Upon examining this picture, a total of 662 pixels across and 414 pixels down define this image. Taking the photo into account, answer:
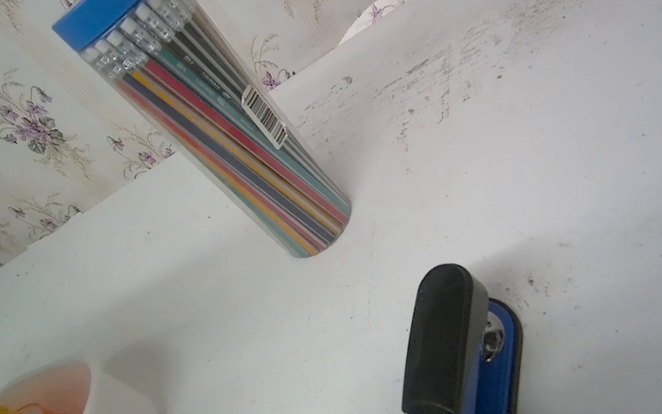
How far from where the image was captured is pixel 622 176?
0.759 ft

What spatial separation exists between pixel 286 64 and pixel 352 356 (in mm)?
473

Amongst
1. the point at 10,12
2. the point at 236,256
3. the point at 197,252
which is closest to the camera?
the point at 236,256

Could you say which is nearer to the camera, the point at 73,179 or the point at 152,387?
the point at 152,387

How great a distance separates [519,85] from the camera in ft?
1.08

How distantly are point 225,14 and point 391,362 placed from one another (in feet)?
1.67

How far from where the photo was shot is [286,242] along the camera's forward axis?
0.34 m

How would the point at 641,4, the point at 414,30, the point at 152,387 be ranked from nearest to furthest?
the point at 641,4, the point at 152,387, the point at 414,30

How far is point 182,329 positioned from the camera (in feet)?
1.26

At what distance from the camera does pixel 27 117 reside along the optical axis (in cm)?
68.3

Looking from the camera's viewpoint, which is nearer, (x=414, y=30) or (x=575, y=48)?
(x=575, y=48)

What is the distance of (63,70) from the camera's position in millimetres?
642

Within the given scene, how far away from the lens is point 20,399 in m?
0.35

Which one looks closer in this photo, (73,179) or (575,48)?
(575,48)

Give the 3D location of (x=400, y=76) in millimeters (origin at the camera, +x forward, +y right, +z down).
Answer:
(441, 73, -123)

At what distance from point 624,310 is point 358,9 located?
1.684ft

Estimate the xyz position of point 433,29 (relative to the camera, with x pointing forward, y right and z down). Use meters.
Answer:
(0.460, 0.112, -0.174)

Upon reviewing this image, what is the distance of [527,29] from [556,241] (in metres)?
0.22

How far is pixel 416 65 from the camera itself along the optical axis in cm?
43.5

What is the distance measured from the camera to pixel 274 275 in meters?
0.36

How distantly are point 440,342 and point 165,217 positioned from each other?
0.45 meters

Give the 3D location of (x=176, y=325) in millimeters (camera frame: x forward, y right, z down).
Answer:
(394, -135, 100)

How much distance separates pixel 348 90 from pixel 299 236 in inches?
8.34
